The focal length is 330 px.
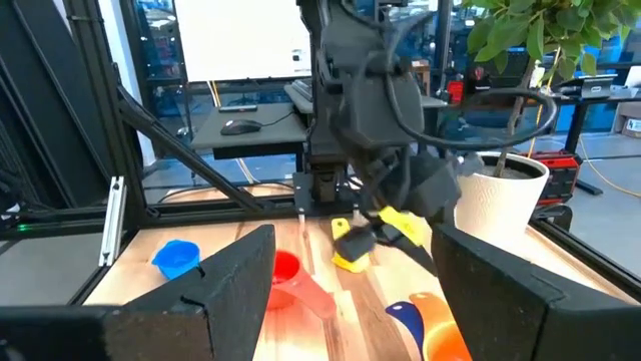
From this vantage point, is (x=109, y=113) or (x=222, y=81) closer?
(x=109, y=113)

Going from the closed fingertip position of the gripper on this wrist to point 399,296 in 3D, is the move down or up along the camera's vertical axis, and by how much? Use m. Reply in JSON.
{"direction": "down", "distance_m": 0.138}

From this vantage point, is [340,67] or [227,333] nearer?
[227,333]

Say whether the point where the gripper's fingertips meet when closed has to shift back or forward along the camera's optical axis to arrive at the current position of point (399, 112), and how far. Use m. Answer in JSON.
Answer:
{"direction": "forward", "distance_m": 0.148}

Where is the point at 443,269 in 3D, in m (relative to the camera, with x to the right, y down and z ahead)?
(0.035, 0.027, 0.097)

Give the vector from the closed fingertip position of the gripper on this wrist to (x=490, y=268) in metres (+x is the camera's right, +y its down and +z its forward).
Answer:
(0.027, 0.002, -0.035)

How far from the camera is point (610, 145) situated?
145.85 inches

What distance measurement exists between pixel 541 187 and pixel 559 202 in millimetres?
2512

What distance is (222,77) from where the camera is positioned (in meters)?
2.923

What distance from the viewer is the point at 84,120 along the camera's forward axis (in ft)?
8.110

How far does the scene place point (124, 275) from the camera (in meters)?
0.486

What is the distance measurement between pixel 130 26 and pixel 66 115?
114.8 centimetres

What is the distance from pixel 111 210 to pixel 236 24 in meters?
2.669

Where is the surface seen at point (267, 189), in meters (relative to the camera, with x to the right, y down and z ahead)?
(-0.139, 0.020, 0.767)

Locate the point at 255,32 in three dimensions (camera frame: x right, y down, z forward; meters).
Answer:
(-0.619, -1.287, 2.817)

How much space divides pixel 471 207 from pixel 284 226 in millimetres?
325

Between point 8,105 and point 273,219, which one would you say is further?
point 8,105

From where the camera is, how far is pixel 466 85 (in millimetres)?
2145

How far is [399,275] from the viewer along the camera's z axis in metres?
0.477

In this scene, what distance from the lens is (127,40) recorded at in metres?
2.972

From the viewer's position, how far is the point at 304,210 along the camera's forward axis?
2.063 feet

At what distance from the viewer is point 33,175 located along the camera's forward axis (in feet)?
6.681

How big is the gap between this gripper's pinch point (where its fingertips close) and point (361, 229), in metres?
0.221

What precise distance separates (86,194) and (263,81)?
1690 mm

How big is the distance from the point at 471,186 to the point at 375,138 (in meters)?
0.289

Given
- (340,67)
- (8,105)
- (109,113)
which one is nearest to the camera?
(340,67)

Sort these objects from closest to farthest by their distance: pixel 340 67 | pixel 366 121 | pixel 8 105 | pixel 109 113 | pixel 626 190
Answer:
pixel 366 121 → pixel 340 67 → pixel 109 113 → pixel 8 105 → pixel 626 190
